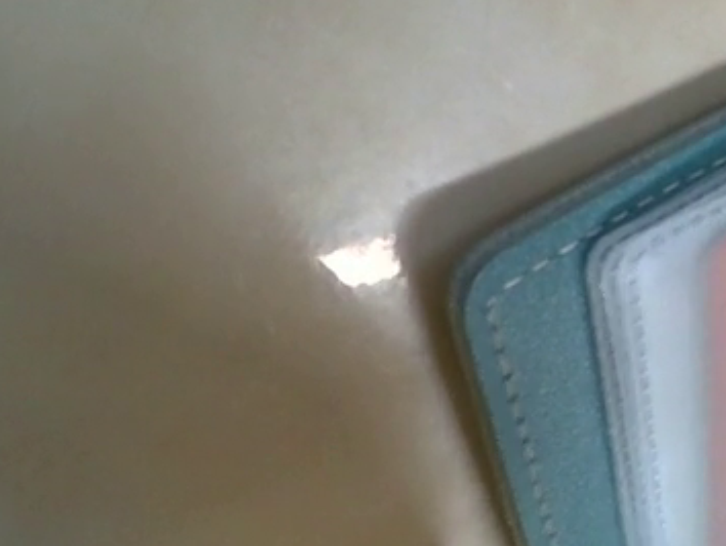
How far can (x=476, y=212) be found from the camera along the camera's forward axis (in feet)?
0.23

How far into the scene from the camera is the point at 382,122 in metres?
0.06

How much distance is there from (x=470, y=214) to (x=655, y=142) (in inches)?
0.80

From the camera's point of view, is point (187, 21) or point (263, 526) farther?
point (263, 526)

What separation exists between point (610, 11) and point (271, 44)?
29 millimetres

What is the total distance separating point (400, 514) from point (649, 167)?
0.04 metres

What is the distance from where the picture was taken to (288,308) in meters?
0.07

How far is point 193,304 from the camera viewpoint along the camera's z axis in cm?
6.4

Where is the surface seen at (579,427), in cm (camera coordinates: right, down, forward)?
(2.1, 1.5, 7.7)

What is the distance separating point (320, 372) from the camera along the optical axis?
0.07 m

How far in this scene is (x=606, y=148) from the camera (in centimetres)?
7.4

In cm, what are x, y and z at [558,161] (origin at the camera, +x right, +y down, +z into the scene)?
(1.8, -1.0, 7.2)

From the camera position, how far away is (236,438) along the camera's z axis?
2.77 inches

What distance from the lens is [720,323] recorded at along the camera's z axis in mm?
76

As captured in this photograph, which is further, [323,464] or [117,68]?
[323,464]

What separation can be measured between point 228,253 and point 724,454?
58 mm

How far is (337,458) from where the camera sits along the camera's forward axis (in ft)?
0.25

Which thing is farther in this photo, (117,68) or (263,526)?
(263,526)

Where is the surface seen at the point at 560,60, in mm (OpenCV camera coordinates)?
(17, -18, 68)

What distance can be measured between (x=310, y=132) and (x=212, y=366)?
0.81 inches
